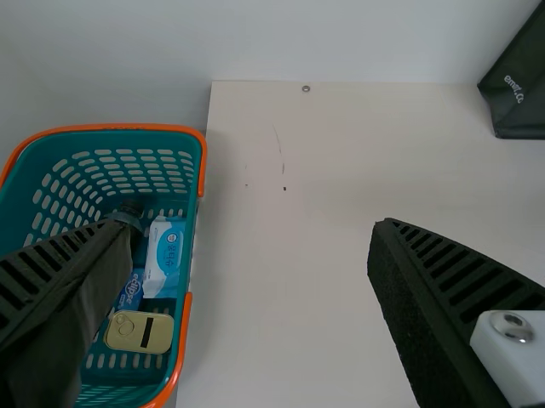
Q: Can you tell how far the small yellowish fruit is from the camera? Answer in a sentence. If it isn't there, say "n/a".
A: n/a
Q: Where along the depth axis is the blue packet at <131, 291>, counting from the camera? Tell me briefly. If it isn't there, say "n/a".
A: Close to 54.3 cm.
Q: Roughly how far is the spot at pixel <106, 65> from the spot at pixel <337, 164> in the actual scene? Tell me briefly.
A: Close to 43.1 cm.
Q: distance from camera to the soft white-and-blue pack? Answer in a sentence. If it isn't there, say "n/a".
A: It's 54.4 cm away.
